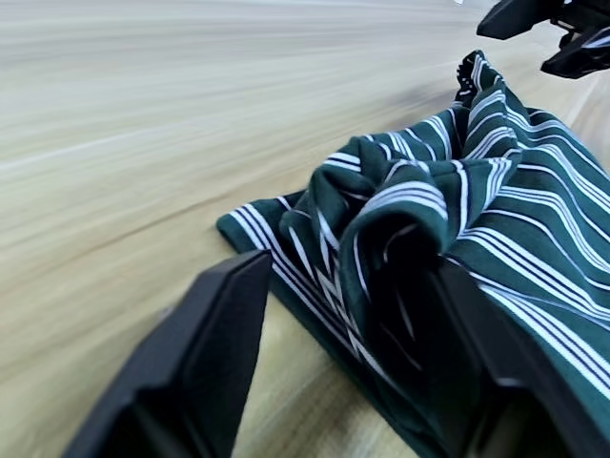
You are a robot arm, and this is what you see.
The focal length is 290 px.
Query: In this picture, how far from the camera is the surface at (480, 78) (centimeters)?
Result: 21.3
Query: Checking: how far is the surface at (479, 200) from my camera right now (centimeters)?
Result: 11.4
Query: Of the surface at (558, 137) and the surface at (534, 328), which has the smaller depth?
Result: surface at (534, 328)
Query: Work out whether the surface at (257, 395) or the surface at (471, 145) is the more distant one.
Result: surface at (471, 145)
Query: What's the z-distance of the surface at (262, 393) from the camera (centimeters)?
Result: 9.0
Query: Estimate the distance that separates the surface at (479, 200) and the surface at (257, 395). [centimeters]
Result: 10.8
